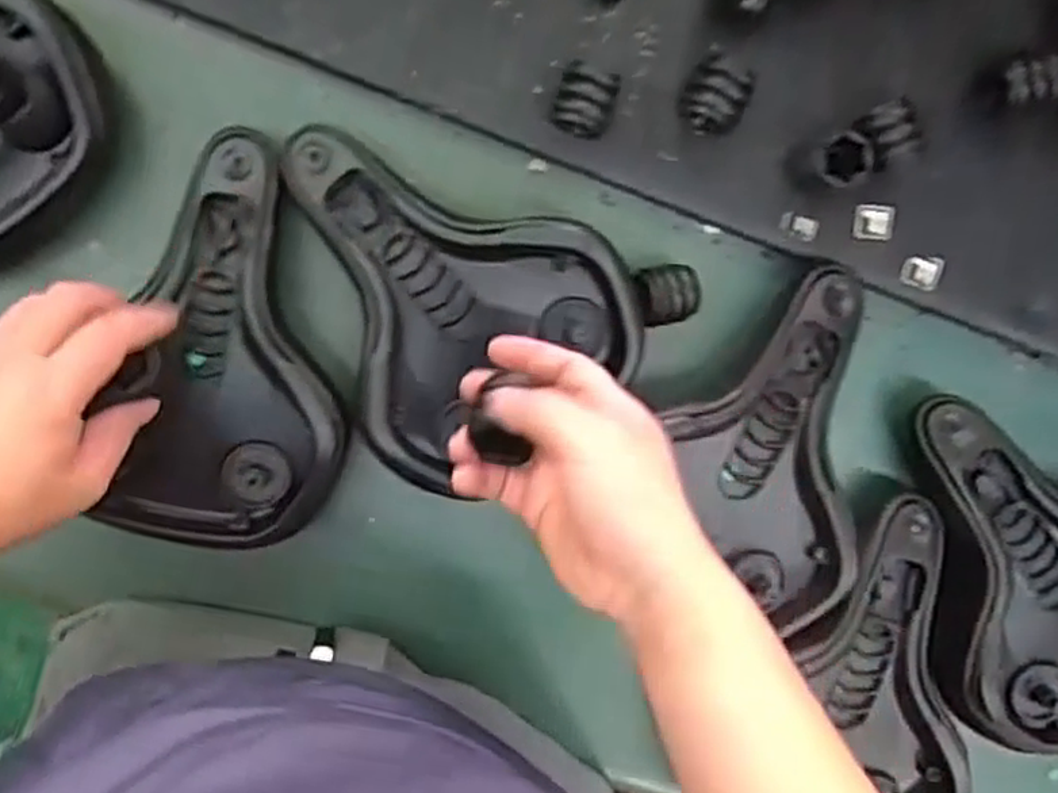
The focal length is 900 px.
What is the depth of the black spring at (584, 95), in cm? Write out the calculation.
Opposite edges: (598, 69), (573, 136)
Actual size: about 4.4 cm
Size in the image = sqrt((598 - 573)^2 + (136 - 69)^2) = 72 px
Distance = focal length * actual size / size in the image = 900 * 4.4 / 72 = 55.0 cm
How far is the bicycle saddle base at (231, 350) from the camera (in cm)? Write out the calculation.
Opposite edges: (269, 138), (106, 524)
Actual size: about 25.4 cm
Size in the image = sqrt((269 - 106)^2 + (524 - 138)^2) = 419 px
Distance = focal length * actual size / size in the image = 900 * 25.4 / 419 = 54.6 cm
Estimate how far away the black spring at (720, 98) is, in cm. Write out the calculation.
Opposite edges: (736, 61), (693, 132)
Actual size: about 5.1 cm
Size in the image = sqrt((736 - 693)^2 + (132 - 61)^2) = 83 px
Distance = focal length * actual size / size in the image = 900 * 5.1 / 83 = 55.3 cm
